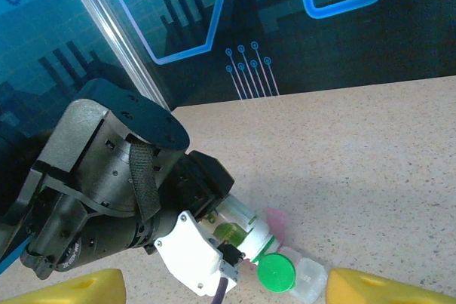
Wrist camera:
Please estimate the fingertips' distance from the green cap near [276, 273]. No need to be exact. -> 21 cm.
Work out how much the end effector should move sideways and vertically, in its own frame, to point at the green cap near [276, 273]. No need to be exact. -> 5 cm right / 14 cm down.
